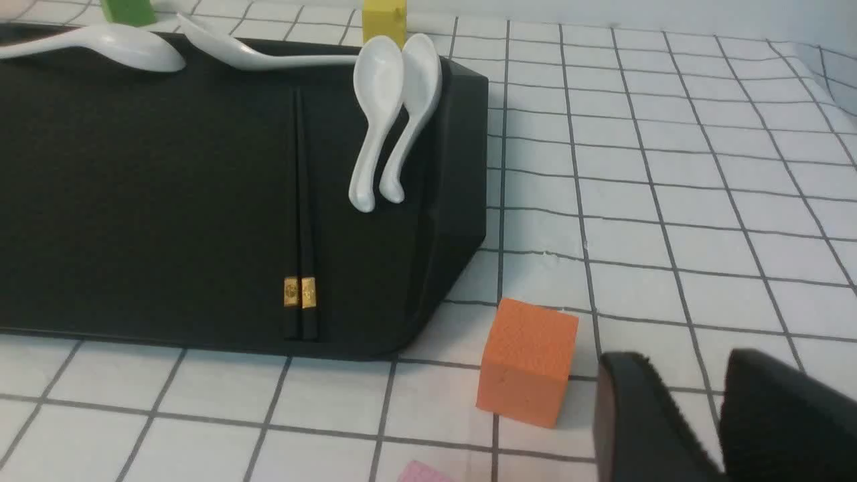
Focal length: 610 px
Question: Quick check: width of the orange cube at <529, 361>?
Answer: 1.3 inches

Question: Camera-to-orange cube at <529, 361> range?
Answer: 8.9 inches

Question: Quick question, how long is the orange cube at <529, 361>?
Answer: 1.8 inches

